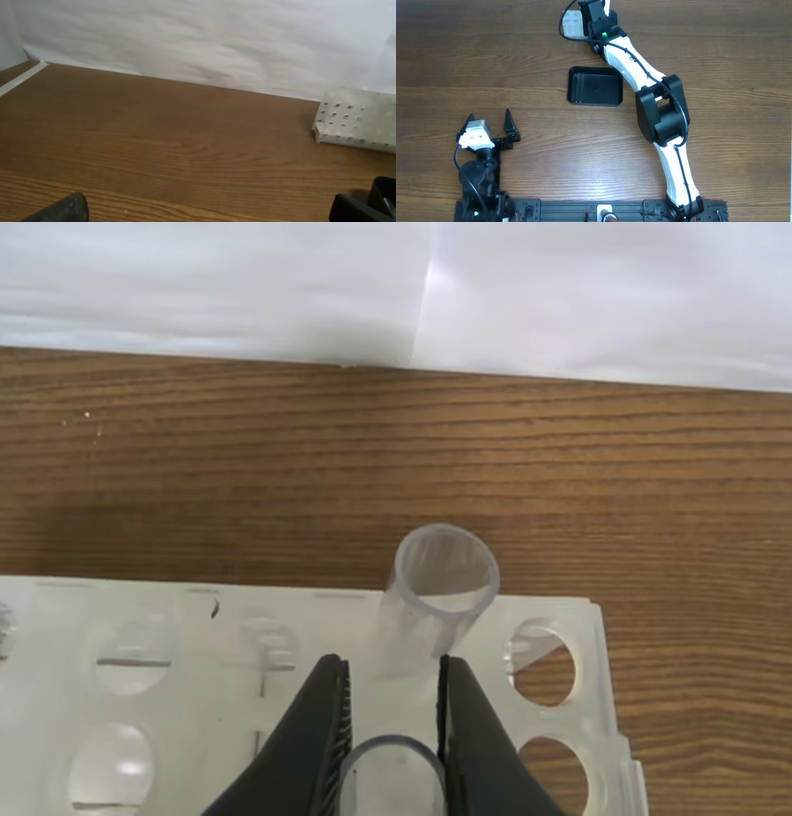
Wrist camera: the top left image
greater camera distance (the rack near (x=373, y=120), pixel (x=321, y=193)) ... The rack near (x=373, y=120).
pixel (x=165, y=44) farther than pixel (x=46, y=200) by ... 31.3 cm.
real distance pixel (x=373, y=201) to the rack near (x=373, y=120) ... 17.9 cm.
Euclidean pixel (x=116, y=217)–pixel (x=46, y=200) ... 9.0 cm.
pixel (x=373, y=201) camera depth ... 29.5 cm.
